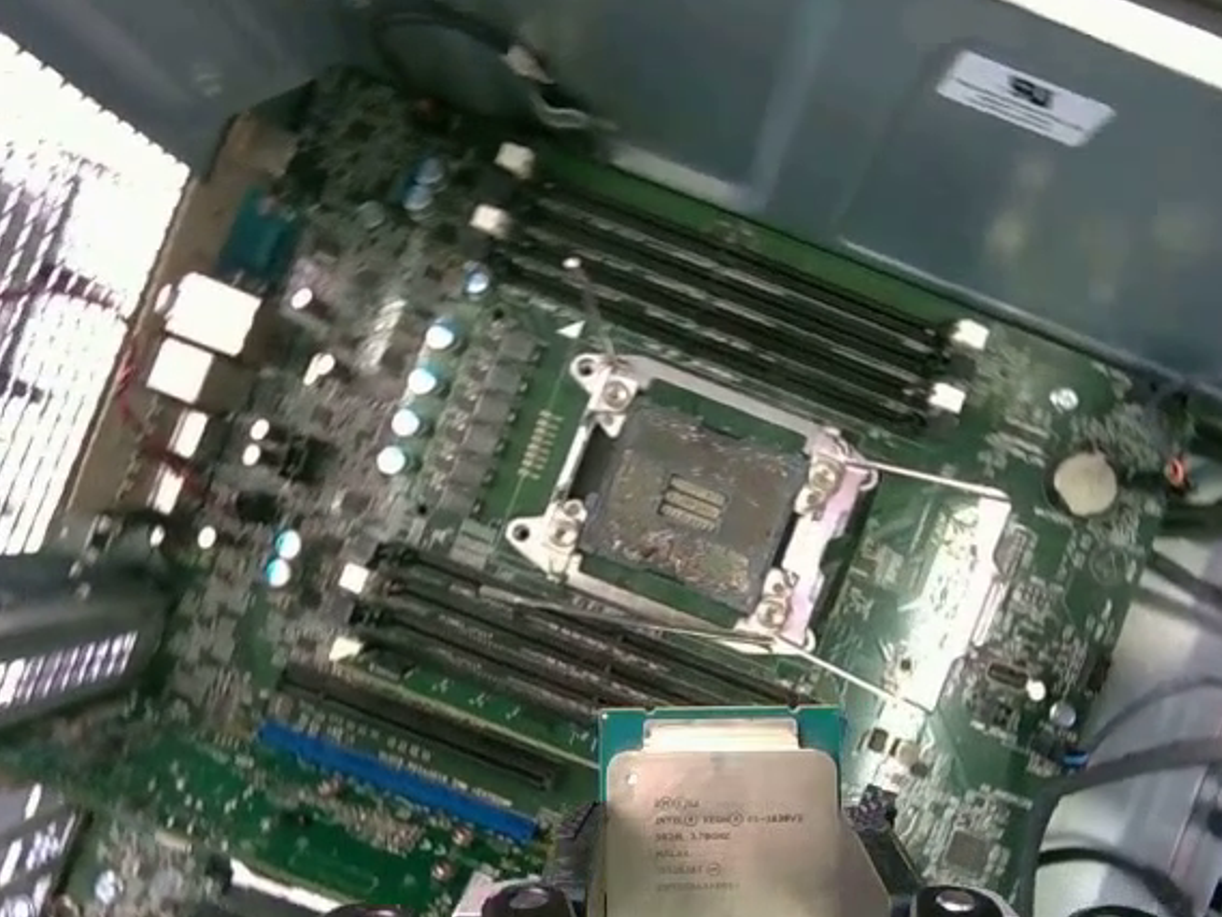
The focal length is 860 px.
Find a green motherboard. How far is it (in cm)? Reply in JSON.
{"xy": [420, 683], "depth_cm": 26.6}
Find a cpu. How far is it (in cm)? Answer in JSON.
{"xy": [723, 842], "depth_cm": 15.1}
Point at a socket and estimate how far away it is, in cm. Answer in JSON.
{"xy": [687, 502], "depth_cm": 26.7}
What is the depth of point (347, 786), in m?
0.25
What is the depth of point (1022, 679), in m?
0.26
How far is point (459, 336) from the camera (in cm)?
26.8
